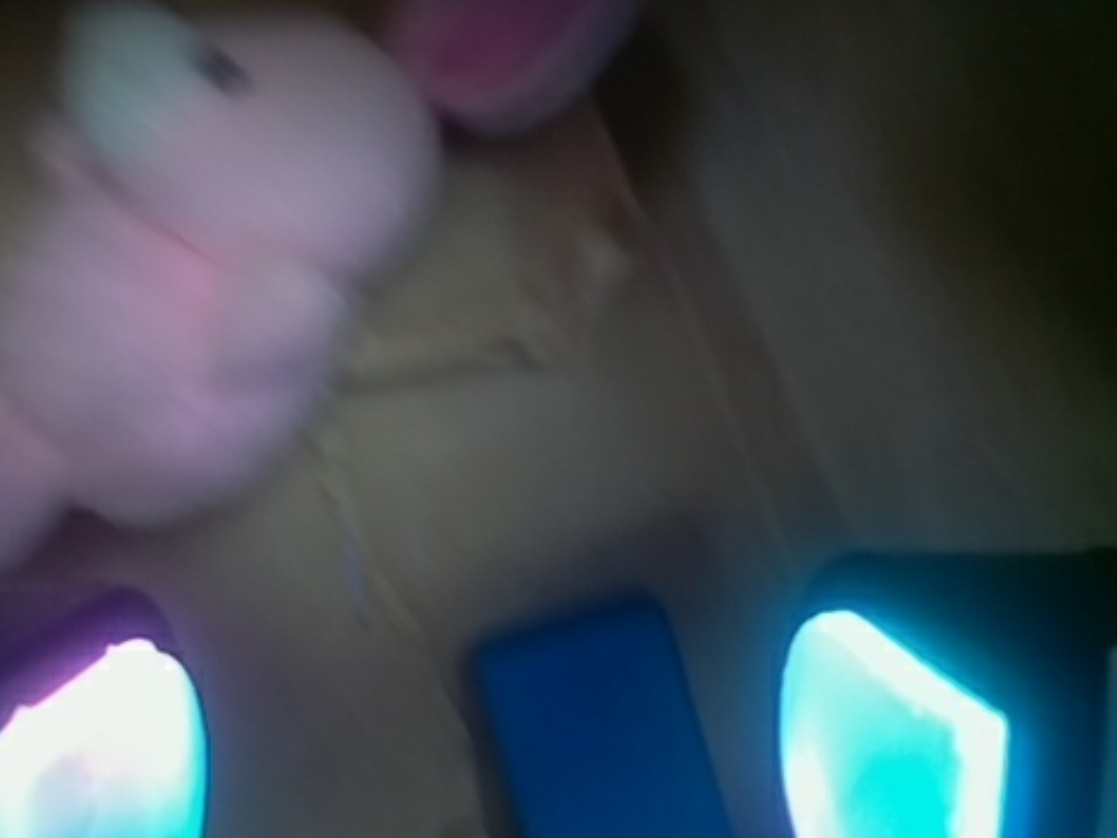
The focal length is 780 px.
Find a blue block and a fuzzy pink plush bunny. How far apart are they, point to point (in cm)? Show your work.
Blue block: at (585, 692), depth: about 11.9 cm
Fuzzy pink plush bunny: at (242, 164), depth: about 8.8 cm
Difference across the image: about 8.6 cm
Depth difference = 11.9 - 8.8 = 3.1 cm
Total distance = sqrt(difference across the image^2 + depth difference^2) = sqrt(8.6^2 + 3.1^2) = 9.1 cm
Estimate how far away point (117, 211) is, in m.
0.09
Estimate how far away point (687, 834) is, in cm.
11.8
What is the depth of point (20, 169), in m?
0.12
